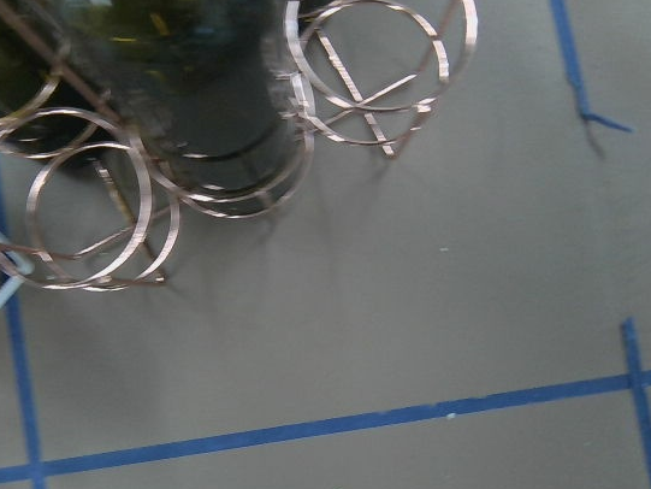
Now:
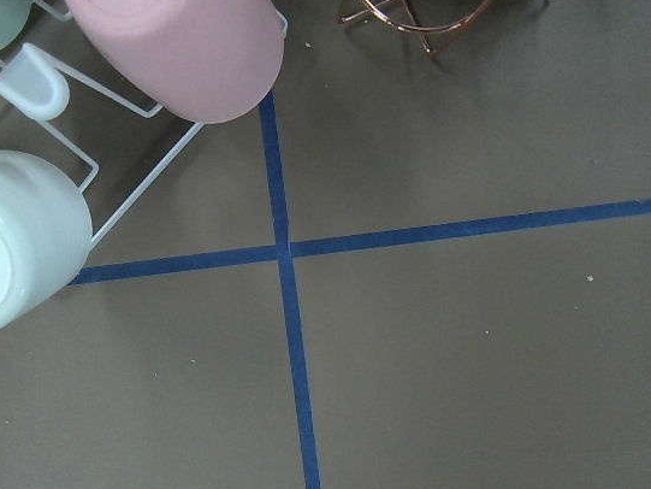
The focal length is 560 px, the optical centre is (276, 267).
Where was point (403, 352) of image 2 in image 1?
out of view
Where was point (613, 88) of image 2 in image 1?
[344, 303]
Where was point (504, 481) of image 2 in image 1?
out of view
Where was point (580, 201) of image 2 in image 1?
[320, 414]
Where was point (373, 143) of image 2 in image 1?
[116, 365]
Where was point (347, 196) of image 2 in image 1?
[93, 416]
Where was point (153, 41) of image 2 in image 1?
out of view
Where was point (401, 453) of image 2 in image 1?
out of view
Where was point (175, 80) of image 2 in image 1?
out of view
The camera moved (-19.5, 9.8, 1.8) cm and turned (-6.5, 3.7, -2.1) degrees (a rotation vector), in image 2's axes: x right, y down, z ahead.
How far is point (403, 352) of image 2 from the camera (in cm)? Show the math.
Match in image 1: out of view, so can't triangulate
Estimated depth ≈ 36.7 cm
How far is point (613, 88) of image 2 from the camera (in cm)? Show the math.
Match in image 1: (344, 303)
Lens distortion: small
With the camera's turn undone = (344, 303) rotated by (6.5, -3.7, 2.1) degrees = (307, 241)
Parallax in x = 307 - 613 = -306 px
Pixels from centre = 307 - 276 = 31 px
Depth = (focal length * move right - pixels from centre * move ahead) / parallax = (560 * (-19.5) - 31 * 1.8) / (-306) = (-10920 - 55.8) / (-306) = -10975.8 / (-306) = 35.9 cm
